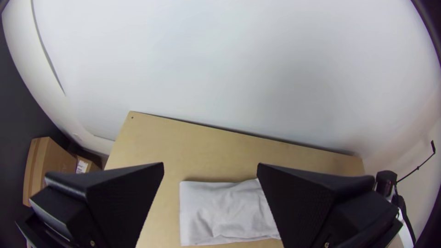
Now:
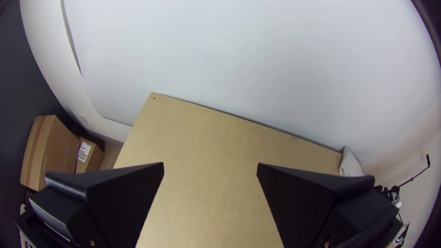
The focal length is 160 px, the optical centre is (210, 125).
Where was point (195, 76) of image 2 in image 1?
[166, 92]
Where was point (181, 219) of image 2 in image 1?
[163, 238]
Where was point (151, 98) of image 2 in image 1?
[129, 117]
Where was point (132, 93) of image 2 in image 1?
[114, 112]
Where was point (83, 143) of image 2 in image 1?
[80, 161]
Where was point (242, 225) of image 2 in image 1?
[227, 243]
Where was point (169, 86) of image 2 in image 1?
[144, 103]
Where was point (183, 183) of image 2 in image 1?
[162, 204]
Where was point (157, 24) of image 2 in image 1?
[118, 43]
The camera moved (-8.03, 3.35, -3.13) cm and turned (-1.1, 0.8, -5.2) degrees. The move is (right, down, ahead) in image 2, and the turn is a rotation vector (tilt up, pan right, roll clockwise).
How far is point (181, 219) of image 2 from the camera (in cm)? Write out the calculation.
Same point in image 1: (163, 238)
Lens distortion: too large to triangulate
Depth by eye ≈ 36.8 cm
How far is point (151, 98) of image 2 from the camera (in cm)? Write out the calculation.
Same point in image 1: (129, 117)
Lens distortion: too large to triangulate
Depth by eye ≈ 54.9 cm
